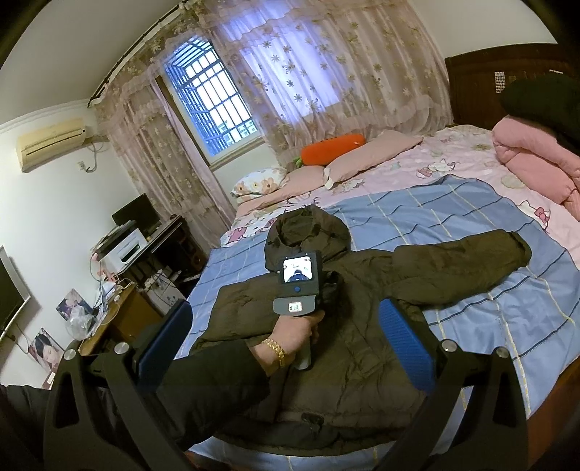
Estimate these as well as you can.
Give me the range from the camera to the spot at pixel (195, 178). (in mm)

About 1792 mm.

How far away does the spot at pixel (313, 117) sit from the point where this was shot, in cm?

150.6 cm, roughly.

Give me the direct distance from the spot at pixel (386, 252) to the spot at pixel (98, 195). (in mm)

I get 2336 mm.

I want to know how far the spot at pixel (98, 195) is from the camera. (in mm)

1546 mm from the camera.

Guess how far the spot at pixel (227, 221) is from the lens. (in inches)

78.0 in or so.

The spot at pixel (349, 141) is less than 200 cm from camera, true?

yes

